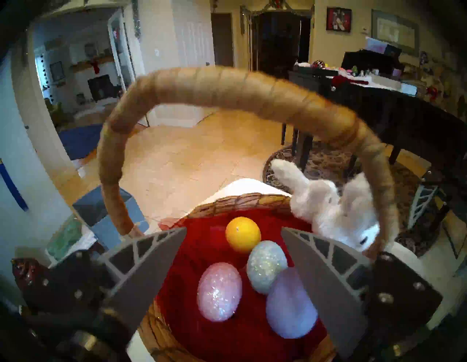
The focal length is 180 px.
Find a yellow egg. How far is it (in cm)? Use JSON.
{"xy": [242, 231], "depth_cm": 18.9}
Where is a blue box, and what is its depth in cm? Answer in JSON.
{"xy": [90, 206], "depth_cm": 118.2}
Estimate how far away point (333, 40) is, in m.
2.00
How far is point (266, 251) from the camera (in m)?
0.16
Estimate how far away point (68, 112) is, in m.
3.46
